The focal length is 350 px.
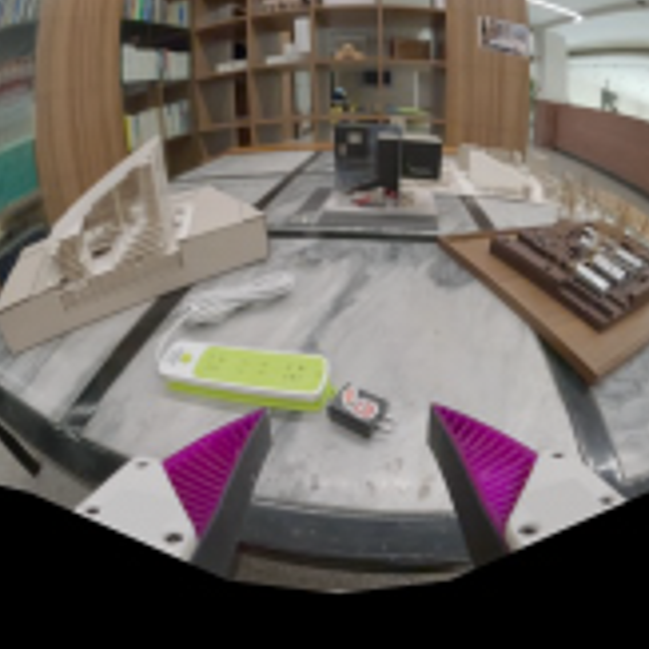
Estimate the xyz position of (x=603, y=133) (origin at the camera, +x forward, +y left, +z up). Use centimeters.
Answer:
(397.4, -507.3, 324.8)

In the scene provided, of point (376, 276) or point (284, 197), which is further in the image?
point (284, 197)

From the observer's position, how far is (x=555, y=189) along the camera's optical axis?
40.23 inches

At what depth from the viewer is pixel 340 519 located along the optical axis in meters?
0.26

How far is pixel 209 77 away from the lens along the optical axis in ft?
8.12

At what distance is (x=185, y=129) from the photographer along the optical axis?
8.258 ft

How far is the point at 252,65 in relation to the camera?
2.33m

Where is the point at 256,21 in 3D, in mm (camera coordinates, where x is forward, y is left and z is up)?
(2148, 650, 2623)

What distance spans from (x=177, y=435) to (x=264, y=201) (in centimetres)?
80.6

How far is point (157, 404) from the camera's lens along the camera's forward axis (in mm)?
372

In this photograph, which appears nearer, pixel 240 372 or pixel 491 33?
pixel 240 372

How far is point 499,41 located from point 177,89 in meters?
2.90

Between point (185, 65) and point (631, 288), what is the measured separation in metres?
3.34

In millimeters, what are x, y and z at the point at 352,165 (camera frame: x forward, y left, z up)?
(919, -78, 452)

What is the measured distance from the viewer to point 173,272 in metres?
0.56

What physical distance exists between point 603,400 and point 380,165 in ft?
2.29

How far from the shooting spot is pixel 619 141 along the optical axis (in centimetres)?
366.9

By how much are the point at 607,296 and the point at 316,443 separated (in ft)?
1.65

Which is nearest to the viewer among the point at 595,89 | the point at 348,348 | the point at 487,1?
the point at 348,348

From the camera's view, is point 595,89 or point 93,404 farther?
point 595,89

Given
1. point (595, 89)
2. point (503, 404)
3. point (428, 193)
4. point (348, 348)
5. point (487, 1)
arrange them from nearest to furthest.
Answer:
point (503, 404), point (348, 348), point (428, 193), point (487, 1), point (595, 89)

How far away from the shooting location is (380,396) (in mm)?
376

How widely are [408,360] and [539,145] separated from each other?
725.7 cm
